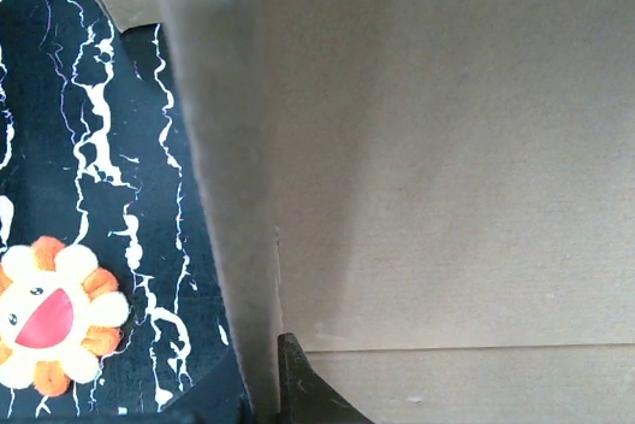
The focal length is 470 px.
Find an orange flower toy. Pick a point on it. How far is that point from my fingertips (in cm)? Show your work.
Where the fingertips would meet: at (273, 342), depth ≈ 14.9 cm
Orange flower toy: at (59, 307), depth ≈ 20.8 cm
Forward = object depth − fingertip depth = 20.8 − 14.9 = 5.9 cm
Right of the fingertips ≈ -9.6 cm
Down from the fingertips ≈ -0.8 cm
Total distance = √(forward² + right² + down²) = √(5.9² + (-9.6)² + (-0.8)²) = 11.3 cm
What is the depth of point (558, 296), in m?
0.181
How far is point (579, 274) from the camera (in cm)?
17.3
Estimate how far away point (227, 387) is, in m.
0.095
